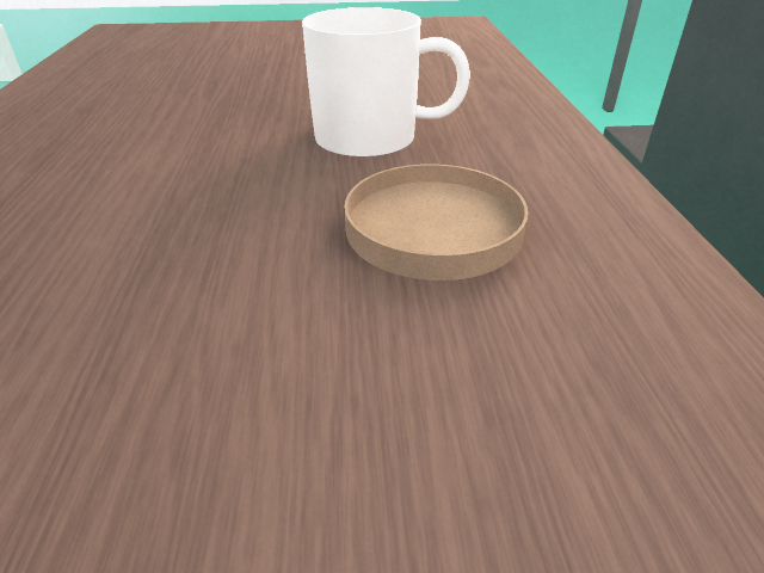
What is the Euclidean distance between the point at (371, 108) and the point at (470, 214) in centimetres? 12.7 cm
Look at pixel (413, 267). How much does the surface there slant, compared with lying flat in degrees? 90 degrees
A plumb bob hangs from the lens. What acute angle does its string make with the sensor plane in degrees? 38 degrees
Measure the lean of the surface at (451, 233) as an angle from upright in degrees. 90 degrees
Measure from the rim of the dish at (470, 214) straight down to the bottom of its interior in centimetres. 1.3 cm
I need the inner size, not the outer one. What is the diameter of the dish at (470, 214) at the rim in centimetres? 11.3 cm
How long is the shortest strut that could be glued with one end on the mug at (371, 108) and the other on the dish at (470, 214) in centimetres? 6.0 cm
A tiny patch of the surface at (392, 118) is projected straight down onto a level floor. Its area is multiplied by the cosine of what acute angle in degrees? 88 degrees
